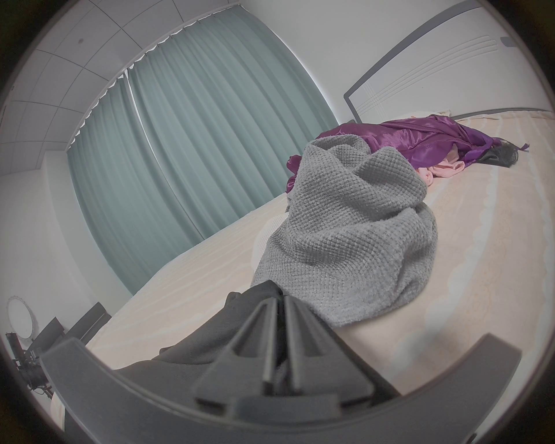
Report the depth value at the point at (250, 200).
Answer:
approximately 1334 millimetres
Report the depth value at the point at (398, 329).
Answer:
approximately 61 millimetres
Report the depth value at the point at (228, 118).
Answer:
approximately 1124 millimetres
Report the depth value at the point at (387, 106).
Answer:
approximately 644 millimetres
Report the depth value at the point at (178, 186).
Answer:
approximately 1237 millimetres
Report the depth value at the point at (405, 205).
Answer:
approximately 78 millimetres
